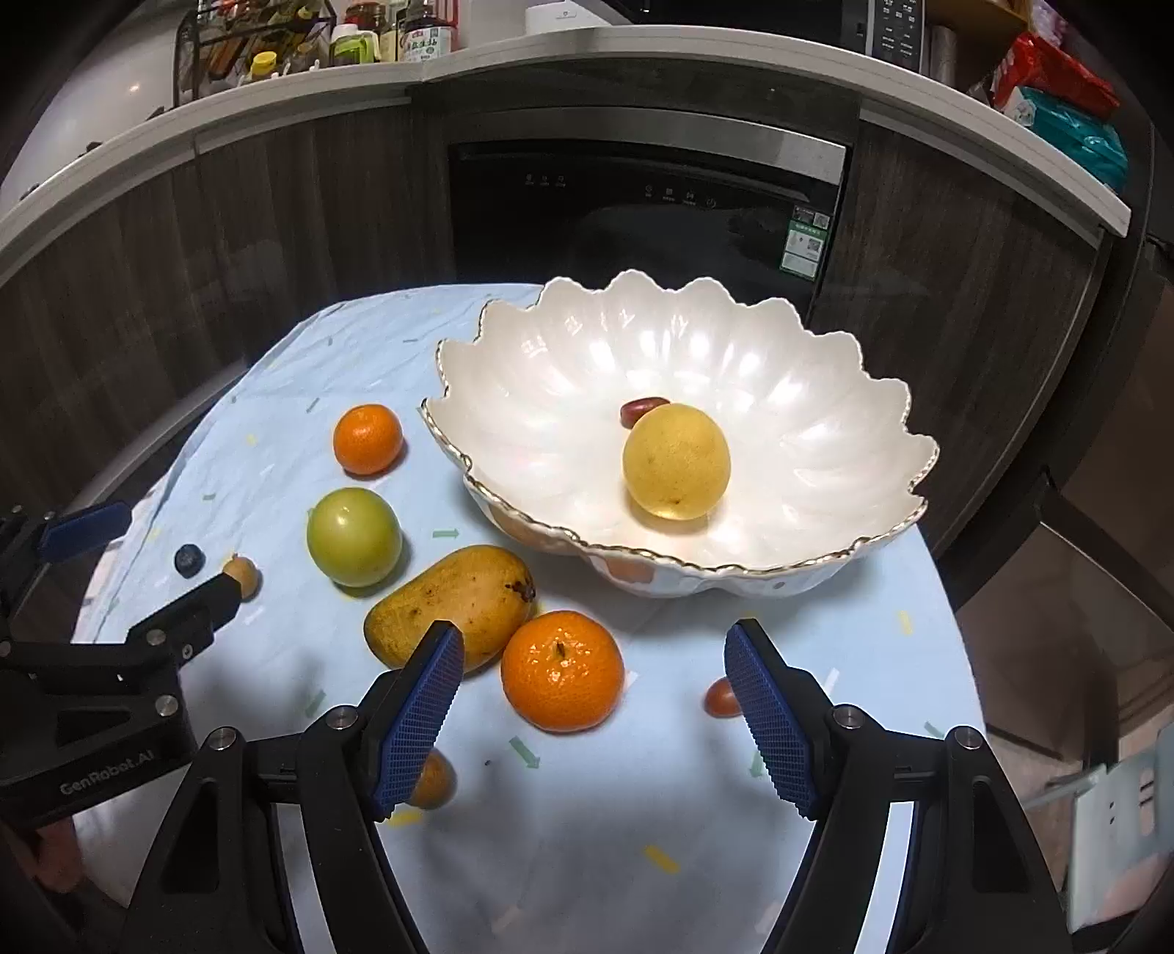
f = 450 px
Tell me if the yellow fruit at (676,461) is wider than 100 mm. nope
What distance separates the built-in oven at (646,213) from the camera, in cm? 48.8 cm
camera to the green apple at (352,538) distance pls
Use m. 0.181 m
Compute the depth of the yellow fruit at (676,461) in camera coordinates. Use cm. 19.8 cm
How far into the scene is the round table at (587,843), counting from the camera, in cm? 13.3 cm
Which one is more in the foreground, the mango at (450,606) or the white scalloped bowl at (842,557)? the white scalloped bowl
